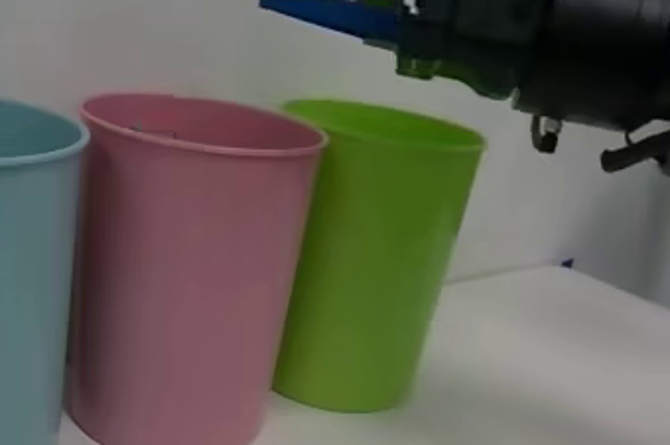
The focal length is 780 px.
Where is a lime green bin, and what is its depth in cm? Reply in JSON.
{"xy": [385, 213], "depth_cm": 53.9}
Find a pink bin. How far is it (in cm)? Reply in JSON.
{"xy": [182, 288], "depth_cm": 46.0}
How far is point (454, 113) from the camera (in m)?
0.817
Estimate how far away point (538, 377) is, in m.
0.717
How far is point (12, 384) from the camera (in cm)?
40.8
